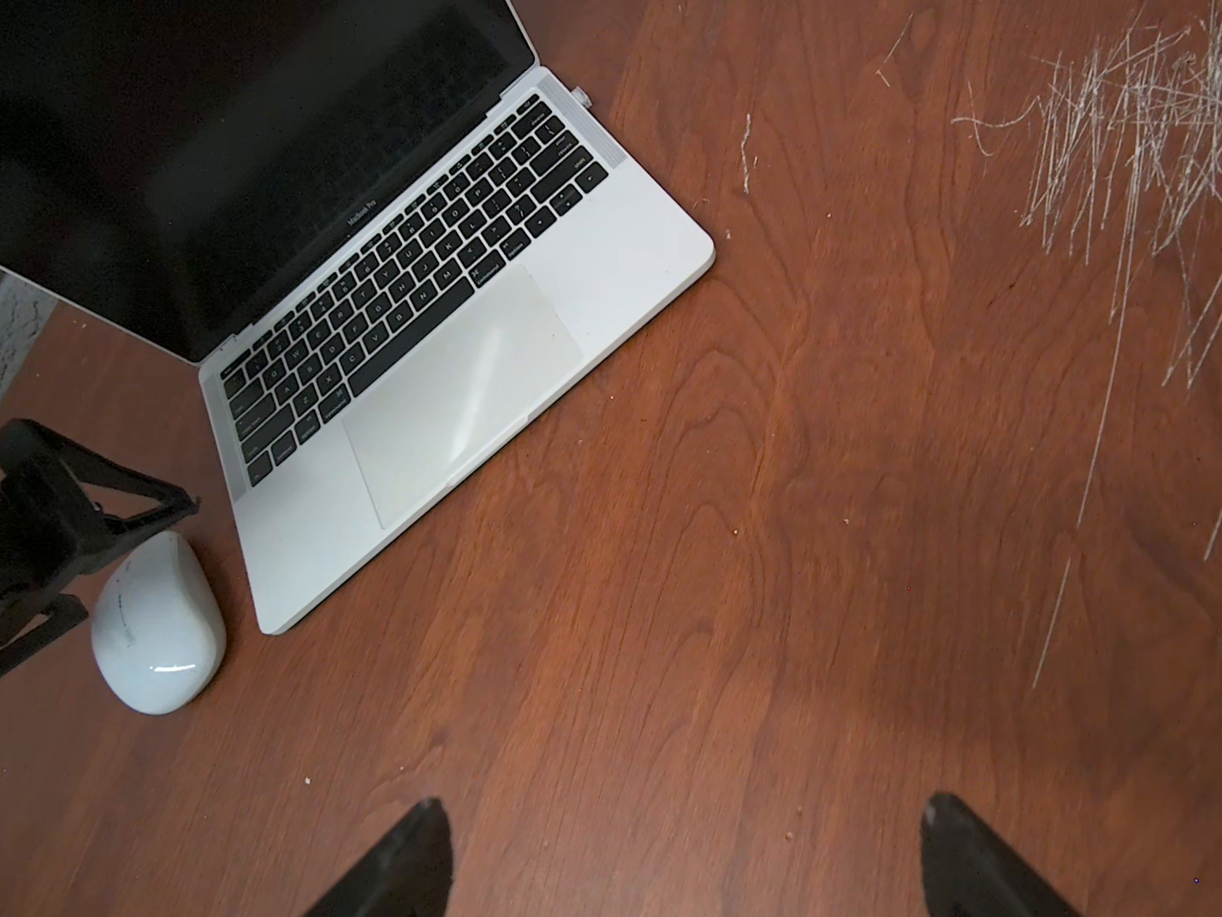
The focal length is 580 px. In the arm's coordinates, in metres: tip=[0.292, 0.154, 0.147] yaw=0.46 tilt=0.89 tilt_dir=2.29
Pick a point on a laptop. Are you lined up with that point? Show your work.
Laptop: at (329, 194)
Going straight down, the gripper lands at: (805, 792)
Gap right in the picture ≈ -0.278 m
Gap up in the picture ≈ 0.321 m
Picture right, in the arm's axes = (cos(yaw), sin(yaw)) = (cos(0.46), sin(0.46)) = (0.896, 0.444)
Picture up, in the arm's axes = (-sin(yaw), cos(yaw)) = (-0.444, 0.896)
Move = gap right × picture right + gap up × picture up = -0.278 × (0.896, 0.444) + 0.321 × (-0.444, 0.896) = (-0.392, 0.164) m
Target = tip + move = (0.292, 0.154) + (-0.392, 0.164) = (-0.100, 0.318) m
Distance to move = √((-0.392)² + 0.164²) = 0.425 m
Lined up (within 0.02 m)? 0.425 ≥ 0.02, so no
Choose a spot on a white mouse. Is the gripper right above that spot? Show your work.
White mouse: at (157, 622)
Going straight down, the gripper lands at: (805, 792)
Gap right in the picture ≈ -0.339 m
Gap up in the picture ≈ 0.070 m
Picture right, in the arm's axes = (cos(yaw), sin(yaw)) = (cos(0.46), sin(0.46)) = (0.896, 0.444)
Picture up, in the arm's axes = (-sin(yaw), cos(yaw)) = (-0.444, 0.896)
Move = gap right × picture right + gap up × picture up = -0.339 × (0.896, 0.444) + 0.070 × (-0.444, 0.896) = (-0.335, -0.088) m
Target = tip + move = (0.292, 0.154) + (-0.335, -0.088) = (-0.043, 0.066) m
Distance to move = √((-0.335)² + (-0.088)²) = 0.346 m
Lined up (within 0.02 m)? 0.346 ≥ 0.02, so no
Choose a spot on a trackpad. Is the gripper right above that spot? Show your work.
Trackpad: at (494, 361)
Going straight down, the gripper lands at: (805, 792)
Gap right in the picture ≈ -0.159 m
Gap up in the picture ≈ 0.200 m
Picture right, in the arm's axes = (cos(yaw), sin(yaw)) = (cos(0.46), sin(0.46)) = (0.896, 0.444)
Picture up, in the arm's axes = (-sin(yaw), cos(yaw)) = (-0.444, 0.896)
Move = gap right × picture right + gap up × picture up = -0.159 × (0.896, 0.444) + 0.200 × (-0.444, 0.896) = (-0.231, 0.109) m
Target = tip + move = (0.292, 0.154) + (-0.231, 0.109) = (0.061, 0.263) m
Distance to move = √((-0.231)² + 0.109²) = 0.255 m
Lined up (within 0.02 m)? 0.255 ≥ 0.02, so no
